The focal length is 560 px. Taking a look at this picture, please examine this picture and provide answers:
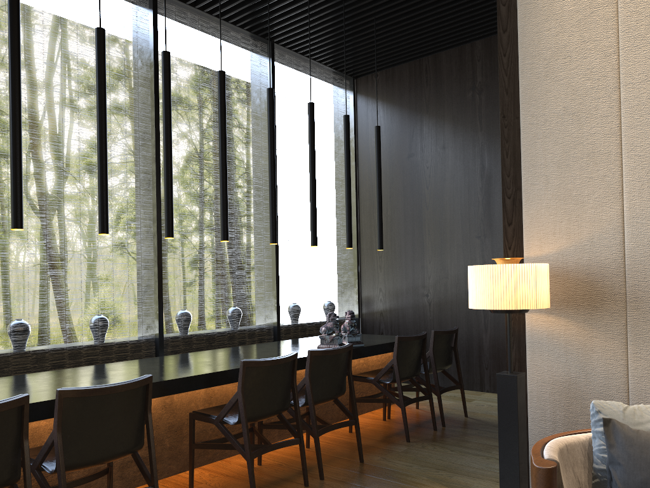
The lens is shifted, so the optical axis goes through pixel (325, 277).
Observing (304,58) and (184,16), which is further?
(304,58)

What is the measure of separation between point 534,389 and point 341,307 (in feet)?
15.4

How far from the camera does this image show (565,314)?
9.22ft

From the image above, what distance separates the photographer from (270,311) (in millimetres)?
6206

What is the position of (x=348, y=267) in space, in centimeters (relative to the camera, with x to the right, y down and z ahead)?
(31, -13, 743)

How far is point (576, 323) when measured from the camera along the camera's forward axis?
278cm

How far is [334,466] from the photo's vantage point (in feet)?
12.6

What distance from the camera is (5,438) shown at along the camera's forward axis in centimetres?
225

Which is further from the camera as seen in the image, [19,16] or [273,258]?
[273,258]

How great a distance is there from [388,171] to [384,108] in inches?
31.5

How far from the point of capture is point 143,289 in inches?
197

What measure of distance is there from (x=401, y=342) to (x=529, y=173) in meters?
1.93

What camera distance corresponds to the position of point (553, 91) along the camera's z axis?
2.84 metres

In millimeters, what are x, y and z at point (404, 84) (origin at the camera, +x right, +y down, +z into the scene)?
(973, -2377, 6922)

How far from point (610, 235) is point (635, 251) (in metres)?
0.13

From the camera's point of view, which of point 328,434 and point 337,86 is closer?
point 328,434

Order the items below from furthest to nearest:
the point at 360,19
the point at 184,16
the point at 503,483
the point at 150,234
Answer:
the point at 360,19 > the point at 184,16 > the point at 150,234 > the point at 503,483

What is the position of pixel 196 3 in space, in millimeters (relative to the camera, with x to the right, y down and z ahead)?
(-1231, -2621, 5384)

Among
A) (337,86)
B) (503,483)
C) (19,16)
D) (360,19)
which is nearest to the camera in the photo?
(503,483)

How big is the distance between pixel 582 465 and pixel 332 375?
71.6 inches

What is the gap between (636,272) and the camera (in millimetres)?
2608

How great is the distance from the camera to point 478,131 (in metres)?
6.30

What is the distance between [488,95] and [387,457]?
4.19 m
